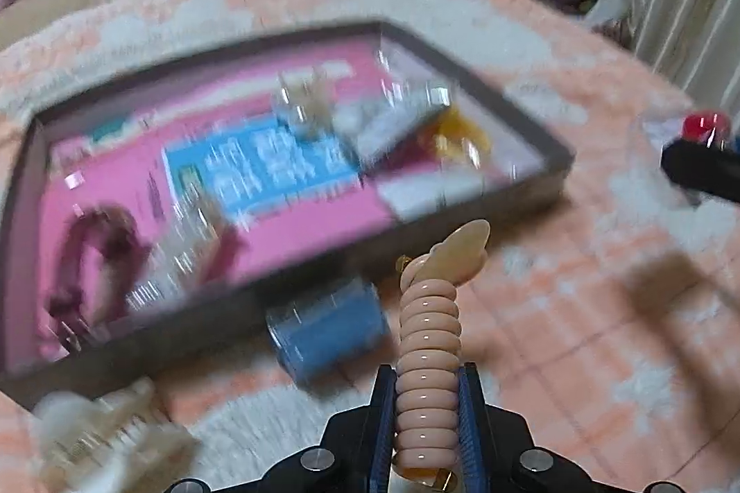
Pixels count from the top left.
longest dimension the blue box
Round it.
4 centimetres

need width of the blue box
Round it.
3 centimetres

